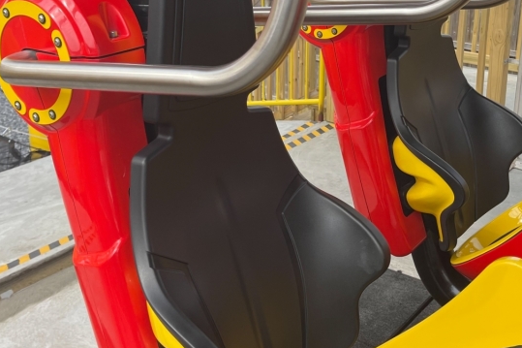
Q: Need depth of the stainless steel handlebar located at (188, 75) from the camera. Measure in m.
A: 1.42
